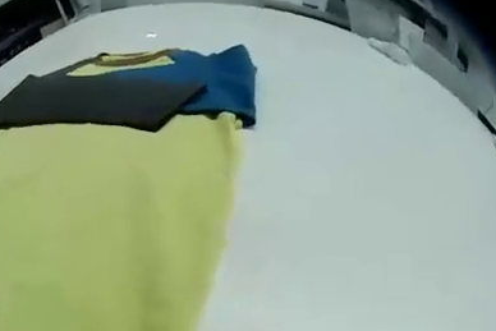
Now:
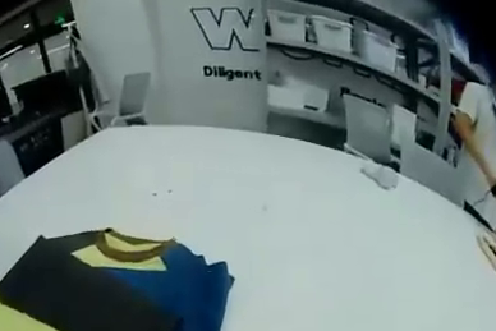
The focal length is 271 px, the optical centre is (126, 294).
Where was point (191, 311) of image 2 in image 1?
[212, 80]
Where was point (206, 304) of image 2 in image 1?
[229, 74]
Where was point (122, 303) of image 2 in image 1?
[128, 87]
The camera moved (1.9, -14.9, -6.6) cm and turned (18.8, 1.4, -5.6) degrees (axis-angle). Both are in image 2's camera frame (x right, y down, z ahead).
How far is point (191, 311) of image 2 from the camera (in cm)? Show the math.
Match in image 1: (212, 80)
Lens distortion: too large to triangulate
Estimated depth ≈ 31.9 cm
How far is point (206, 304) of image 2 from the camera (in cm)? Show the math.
Match in image 1: (229, 74)
Lens distortion: too large to triangulate
Estimated depth ≈ 31.5 cm
